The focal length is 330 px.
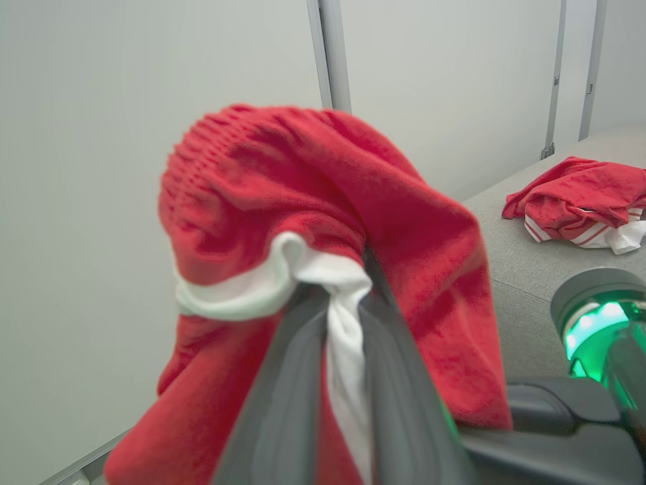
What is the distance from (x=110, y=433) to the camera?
25.35 inches

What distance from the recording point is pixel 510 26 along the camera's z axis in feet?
3.11

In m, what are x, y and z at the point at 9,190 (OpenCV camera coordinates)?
(-0.427, -0.071, 0.461)

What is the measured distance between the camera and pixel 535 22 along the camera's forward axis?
1.01 m

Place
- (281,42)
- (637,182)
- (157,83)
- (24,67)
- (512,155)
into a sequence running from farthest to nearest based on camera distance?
(512,155) → (281,42) → (157,83) → (24,67) → (637,182)

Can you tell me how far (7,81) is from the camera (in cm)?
42.5

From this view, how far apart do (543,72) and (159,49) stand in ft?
4.29

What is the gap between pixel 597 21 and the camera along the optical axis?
1.03 meters

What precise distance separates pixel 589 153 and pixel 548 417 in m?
0.87

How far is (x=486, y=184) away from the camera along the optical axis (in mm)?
1149

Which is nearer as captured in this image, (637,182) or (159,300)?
(637,182)

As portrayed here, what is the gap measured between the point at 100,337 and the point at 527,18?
1.44 m

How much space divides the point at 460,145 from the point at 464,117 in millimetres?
85

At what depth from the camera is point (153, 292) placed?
0.61 meters

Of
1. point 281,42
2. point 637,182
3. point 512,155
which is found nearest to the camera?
point 637,182

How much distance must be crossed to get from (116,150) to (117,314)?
278 mm

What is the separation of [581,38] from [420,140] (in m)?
0.86

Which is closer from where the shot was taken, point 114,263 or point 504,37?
point 114,263

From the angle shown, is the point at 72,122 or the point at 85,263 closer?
the point at 72,122

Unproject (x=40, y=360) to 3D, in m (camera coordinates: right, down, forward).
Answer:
(-0.448, 0.187, 0.544)

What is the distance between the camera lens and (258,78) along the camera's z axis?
0.60 metres

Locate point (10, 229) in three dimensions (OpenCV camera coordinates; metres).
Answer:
(-0.436, -0.018, 0.475)

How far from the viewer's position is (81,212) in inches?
20.35
